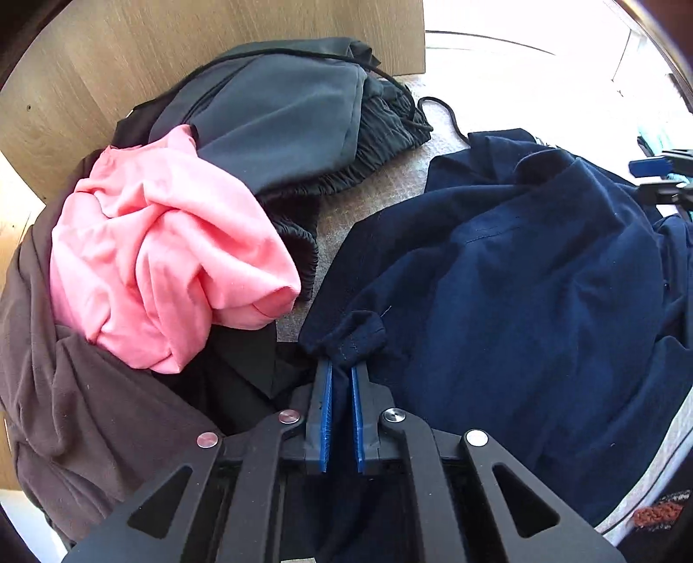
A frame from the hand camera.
Q1. What's the camera depth reading for the spot at <268, 286>? (in inches) Digits only.
A1. 3.4

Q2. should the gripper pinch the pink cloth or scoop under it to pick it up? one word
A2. Pinch

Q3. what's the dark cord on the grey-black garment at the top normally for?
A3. tightening the garment

Q4. What's the distance between the navy garment at <520, 269> and the spot at <413, 368>? (in inches) Digits only.
A4. 2.9

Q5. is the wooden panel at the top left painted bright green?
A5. No, it's a light brown wood colour.

Q6. Distance of the spot at <408, 159> relative to the spot at <557, 358>? (in inches) Digits only.
A6. 6.6

Q7. Which is farther out, the spot at <432, 213> or the spot at <479, 302>?
A7. spot at <432, 213>

